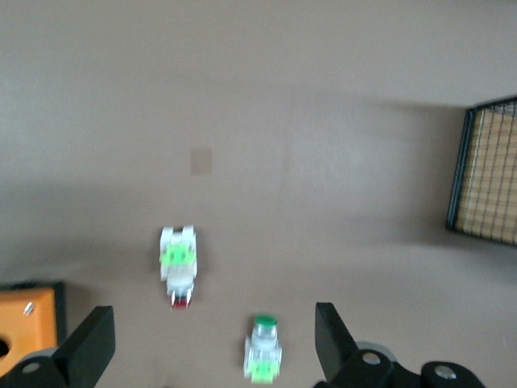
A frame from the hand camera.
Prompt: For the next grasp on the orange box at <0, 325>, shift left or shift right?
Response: Left

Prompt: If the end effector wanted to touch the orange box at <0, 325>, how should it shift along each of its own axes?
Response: 0.200 m to the left; 0.075 m down; 0.128 m forward

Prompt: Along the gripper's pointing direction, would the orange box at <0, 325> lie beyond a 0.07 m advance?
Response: Yes

